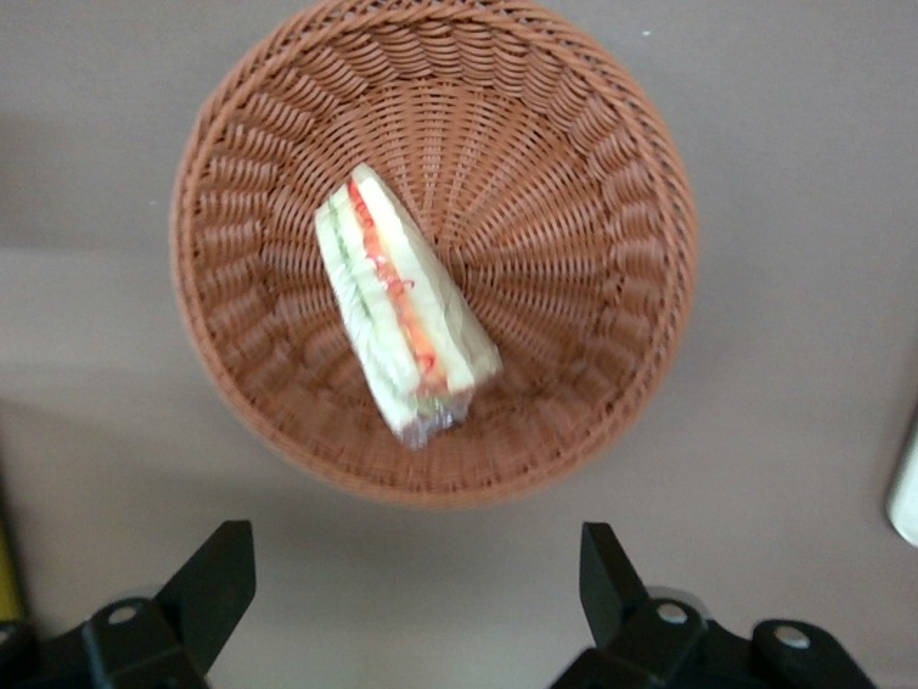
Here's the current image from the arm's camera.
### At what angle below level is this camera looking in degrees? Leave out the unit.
72

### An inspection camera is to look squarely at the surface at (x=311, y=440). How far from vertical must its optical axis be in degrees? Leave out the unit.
54

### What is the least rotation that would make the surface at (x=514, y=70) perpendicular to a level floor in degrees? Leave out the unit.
29

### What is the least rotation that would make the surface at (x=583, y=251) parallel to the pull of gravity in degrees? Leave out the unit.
86

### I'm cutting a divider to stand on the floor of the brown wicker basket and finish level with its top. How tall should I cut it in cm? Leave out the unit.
4

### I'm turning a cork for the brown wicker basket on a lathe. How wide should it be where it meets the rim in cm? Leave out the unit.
28

